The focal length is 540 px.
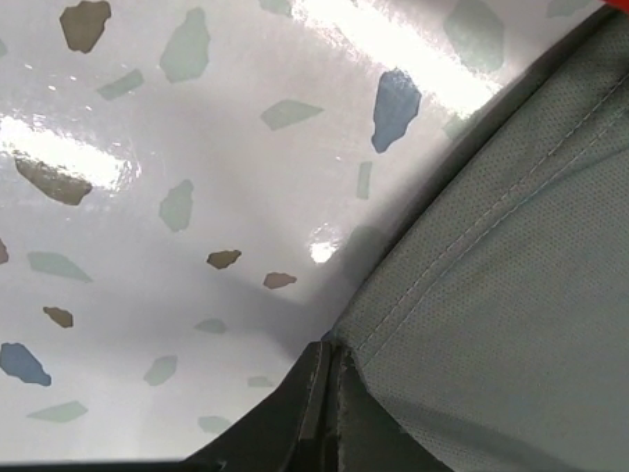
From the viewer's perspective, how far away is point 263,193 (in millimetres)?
144

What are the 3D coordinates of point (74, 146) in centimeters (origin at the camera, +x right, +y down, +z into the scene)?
(-5.6, -2.1, 13.3)

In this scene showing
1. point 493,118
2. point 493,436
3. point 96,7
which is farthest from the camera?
point 493,436

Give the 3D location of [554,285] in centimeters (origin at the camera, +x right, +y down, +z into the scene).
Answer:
(7.6, 1.5, 16.4)

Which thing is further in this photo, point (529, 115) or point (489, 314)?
point (489, 314)

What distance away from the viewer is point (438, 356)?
169 mm

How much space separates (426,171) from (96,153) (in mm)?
84

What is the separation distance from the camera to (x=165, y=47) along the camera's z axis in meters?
0.128

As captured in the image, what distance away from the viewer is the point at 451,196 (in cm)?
14.4

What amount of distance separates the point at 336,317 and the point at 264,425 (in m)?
0.074

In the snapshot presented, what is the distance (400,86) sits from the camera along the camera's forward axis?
0.459ft

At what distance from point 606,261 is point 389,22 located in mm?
99

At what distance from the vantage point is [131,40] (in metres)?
0.127

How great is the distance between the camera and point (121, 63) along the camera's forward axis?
0.128 meters

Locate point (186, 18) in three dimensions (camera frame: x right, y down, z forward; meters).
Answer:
(-0.028, -0.049, 0.127)

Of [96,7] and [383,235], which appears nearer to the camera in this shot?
[96,7]

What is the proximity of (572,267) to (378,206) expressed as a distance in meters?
0.066

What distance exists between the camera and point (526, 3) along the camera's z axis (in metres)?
0.138

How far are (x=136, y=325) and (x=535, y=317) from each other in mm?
121

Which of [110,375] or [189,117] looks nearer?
[189,117]

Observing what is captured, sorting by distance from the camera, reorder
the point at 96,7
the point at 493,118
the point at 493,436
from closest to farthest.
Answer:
the point at 96,7, the point at 493,118, the point at 493,436

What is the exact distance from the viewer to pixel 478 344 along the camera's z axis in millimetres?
169

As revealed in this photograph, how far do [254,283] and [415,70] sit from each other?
0.071 meters
